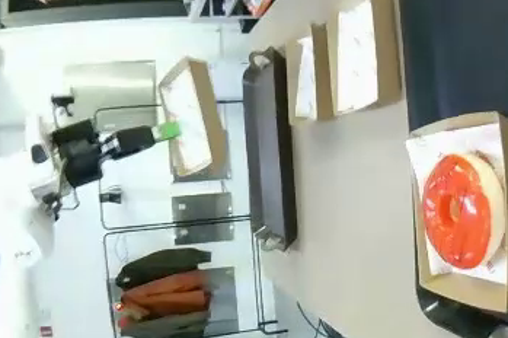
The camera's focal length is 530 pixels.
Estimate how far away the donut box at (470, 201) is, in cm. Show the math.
Physical span ≈ 14.9 cm
Edges: (463, 115), (479, 307)
Apparent span = √((479 - 463)² + (307 - 115)²) = 193 px
Depth = focal length · physical span / apparent span = 530 · 14.9 / 193 = 40.9 cm
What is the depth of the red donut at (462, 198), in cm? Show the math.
Physical span ≈ 9.1 cm
Edges: (463, 155), (463, 268)
Apparent span = 268 - 155 = 113 px
Depth = focal length · physical span / apparent span = 530 · 9.1 / 113 = 42.7 cm
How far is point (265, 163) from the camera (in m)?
1.05
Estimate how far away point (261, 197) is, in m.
1.13
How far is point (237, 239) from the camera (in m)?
4.52
